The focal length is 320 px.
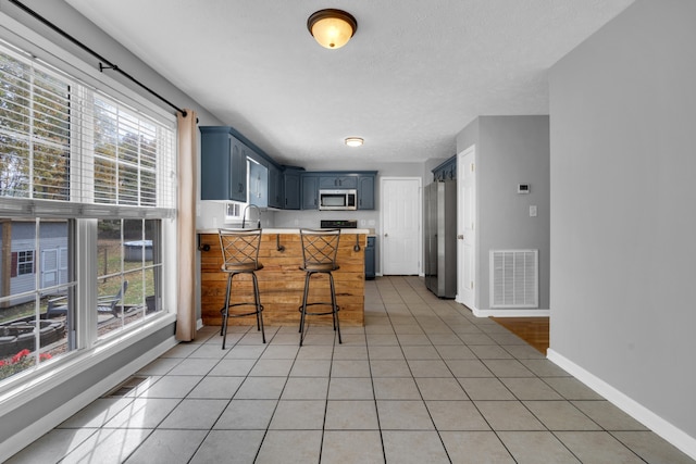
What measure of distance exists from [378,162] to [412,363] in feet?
15.3

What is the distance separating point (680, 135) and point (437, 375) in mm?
1925

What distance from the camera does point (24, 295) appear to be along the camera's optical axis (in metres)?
1.58

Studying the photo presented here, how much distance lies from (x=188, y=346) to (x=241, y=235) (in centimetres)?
111

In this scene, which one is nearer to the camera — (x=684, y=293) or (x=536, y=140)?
(x=684, y=293)

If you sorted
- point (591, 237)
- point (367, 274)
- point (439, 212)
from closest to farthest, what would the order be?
1. point (591, 237)
2. point (439, 212)
3. point (367, 274)

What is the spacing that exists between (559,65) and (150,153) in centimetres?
332

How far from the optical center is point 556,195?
247 cm

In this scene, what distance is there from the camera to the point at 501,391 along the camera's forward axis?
80.7 inches

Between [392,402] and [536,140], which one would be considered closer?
[392,402]

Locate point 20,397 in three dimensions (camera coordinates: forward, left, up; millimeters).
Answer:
(1509, 1557, -785)

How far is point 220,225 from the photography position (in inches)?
155

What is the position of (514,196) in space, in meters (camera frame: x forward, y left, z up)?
(3.63, -1.91, 0.41)

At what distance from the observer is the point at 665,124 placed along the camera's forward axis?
162cm

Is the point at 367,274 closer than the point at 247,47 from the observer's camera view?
No

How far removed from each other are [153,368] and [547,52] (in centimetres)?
375

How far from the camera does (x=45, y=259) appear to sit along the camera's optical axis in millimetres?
1732

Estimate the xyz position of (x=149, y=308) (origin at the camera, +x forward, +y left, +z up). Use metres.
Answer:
(2.70, 1.69, -0.65)

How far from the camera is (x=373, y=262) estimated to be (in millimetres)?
6156

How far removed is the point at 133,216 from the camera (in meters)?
2.35

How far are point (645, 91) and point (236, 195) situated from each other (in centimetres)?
354

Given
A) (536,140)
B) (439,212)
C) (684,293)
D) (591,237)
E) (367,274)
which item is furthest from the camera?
(367,274)

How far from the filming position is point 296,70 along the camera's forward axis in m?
2.59
